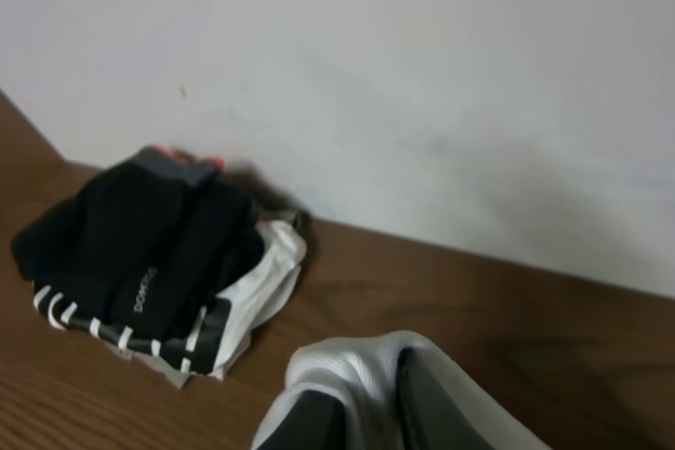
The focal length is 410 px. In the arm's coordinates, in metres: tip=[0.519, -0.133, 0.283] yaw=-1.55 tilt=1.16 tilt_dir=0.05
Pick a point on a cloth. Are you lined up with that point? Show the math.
Cloth: at (344, 366)
Spot straight below the gripper: (370, 369)
Error right in the image ≈ -0.005 m
Error up in the image ≈ -0.004 m
Image right, in the arm's axes = (cos(yaw), sin(yaw)) = (cos(-1.55), sin(-1.55)) = (0.021, -1.000)
Image up, in the arm's axes = (-sin(yaw), cos(yaw)) = (1.000, 0.021)
Move = error right · image right + error up · image up = -0.005 · (0.021, -1.000) + (-0.004) · (1.000, 0.021) = (-0.004, 0.005) m
Goal = tip + move = (0.519, -0.133) + (-0.004, 0.005) = (0.515, -0.128) m
Distance to move = √((-0.004)² + 0.005²) = 0.006 m
Lined up (within 0.02 m)? 0.006 < 0.02, so yes
